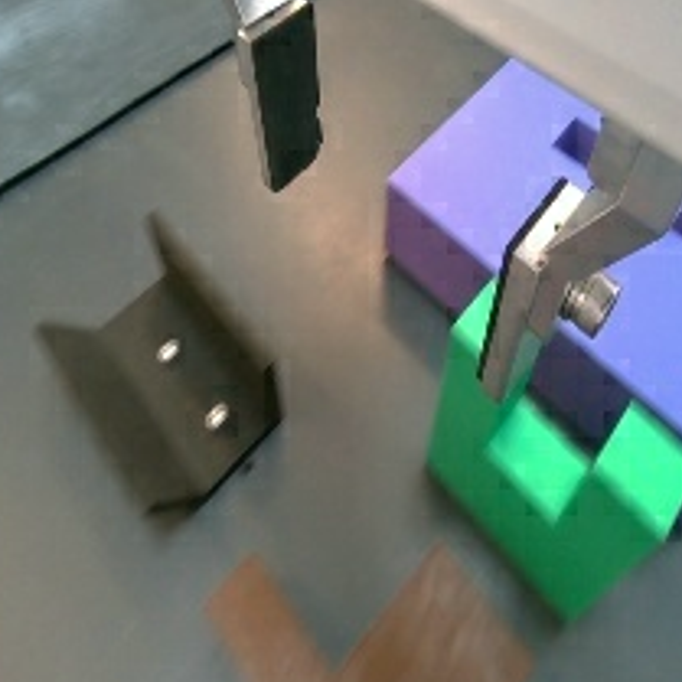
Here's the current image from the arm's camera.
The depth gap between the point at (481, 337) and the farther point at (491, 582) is 0.053 m.
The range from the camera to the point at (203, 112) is 0.445 m.
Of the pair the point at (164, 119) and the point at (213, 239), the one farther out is the point at (164, 119).
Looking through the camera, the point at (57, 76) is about 0.420 m away.
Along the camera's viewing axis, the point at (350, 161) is 0.415 m out.
